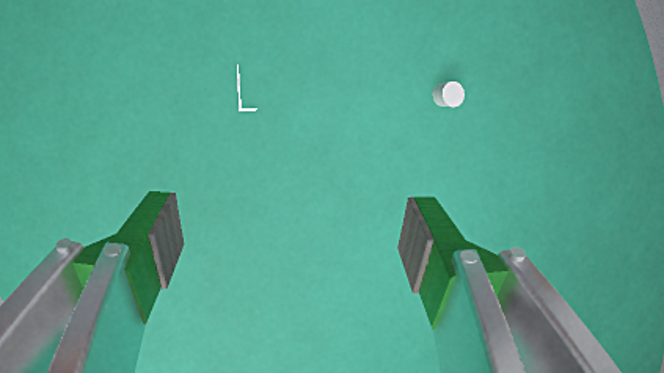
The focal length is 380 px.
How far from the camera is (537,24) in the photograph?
0.337m

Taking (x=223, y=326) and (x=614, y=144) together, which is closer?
(x=223, y=326)

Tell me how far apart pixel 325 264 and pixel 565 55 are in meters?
0.346

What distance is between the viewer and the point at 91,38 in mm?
265

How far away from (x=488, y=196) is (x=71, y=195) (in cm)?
40.8

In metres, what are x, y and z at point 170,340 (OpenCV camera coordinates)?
(-0.160, 0.161, 0.336)

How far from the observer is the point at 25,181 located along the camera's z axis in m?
0.278

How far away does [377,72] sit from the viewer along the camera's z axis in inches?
12.52

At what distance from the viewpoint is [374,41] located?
312 mm

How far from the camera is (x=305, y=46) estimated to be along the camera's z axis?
302mm

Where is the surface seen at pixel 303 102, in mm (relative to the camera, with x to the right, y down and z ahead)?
(-23, -71, 312)

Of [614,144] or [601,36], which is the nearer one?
[601,36]

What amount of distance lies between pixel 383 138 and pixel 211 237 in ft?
0.582

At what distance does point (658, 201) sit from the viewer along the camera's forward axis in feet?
1.416

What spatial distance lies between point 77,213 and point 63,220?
0.019m

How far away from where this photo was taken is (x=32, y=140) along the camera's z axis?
0.891ft

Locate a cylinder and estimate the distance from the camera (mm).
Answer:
[448, 94], 313 mm

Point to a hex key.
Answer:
[239, 91]
